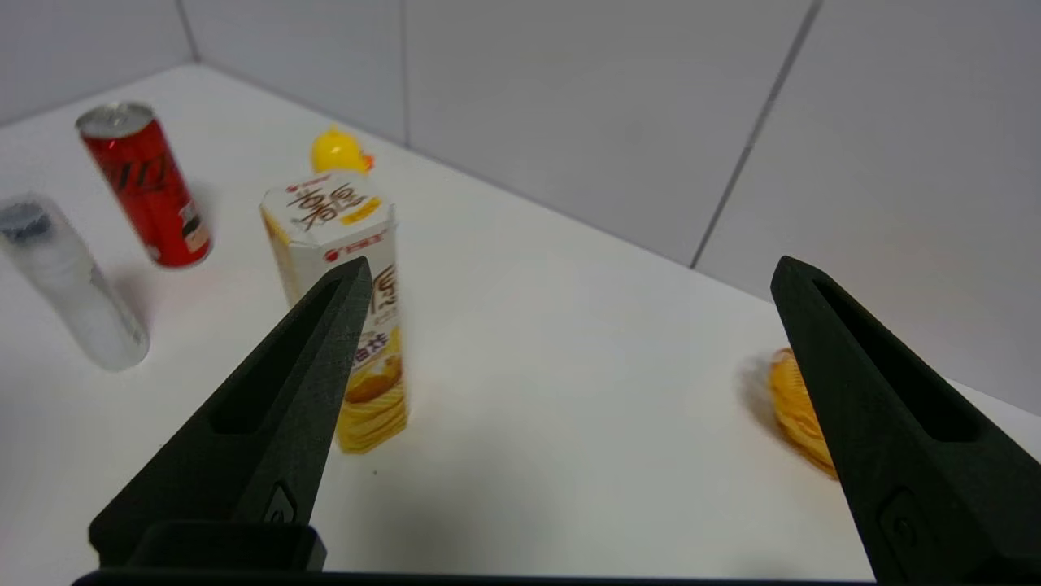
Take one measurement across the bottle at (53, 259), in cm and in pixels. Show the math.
True size ≈ 15.0 cm
Edge pixels: (7, 198), (132, 365)
Size in pixels = √((132 - 7)² + (365 - 198)²) = 209 px
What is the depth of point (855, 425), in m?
0.09
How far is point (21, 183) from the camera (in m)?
0.58
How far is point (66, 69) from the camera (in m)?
0.68
